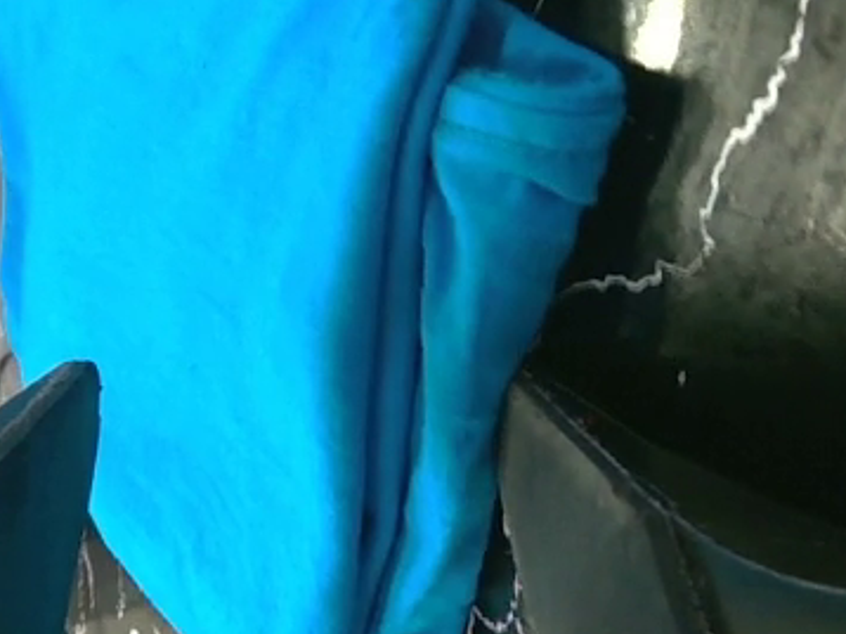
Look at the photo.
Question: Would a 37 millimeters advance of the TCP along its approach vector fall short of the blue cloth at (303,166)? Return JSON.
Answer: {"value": false}

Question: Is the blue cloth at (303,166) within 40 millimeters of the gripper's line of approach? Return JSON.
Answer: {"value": true}

